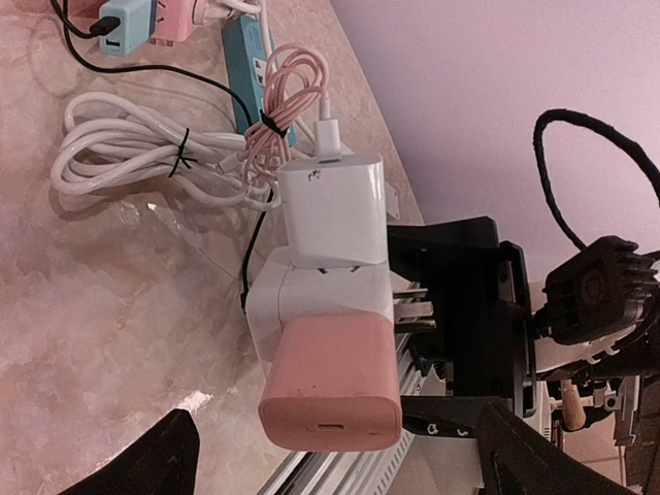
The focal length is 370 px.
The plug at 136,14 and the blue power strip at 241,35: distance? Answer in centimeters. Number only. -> 15.5
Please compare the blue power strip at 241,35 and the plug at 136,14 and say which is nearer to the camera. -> plug
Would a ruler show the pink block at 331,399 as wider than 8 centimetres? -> No
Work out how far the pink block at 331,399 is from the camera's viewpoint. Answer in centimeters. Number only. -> 9.5
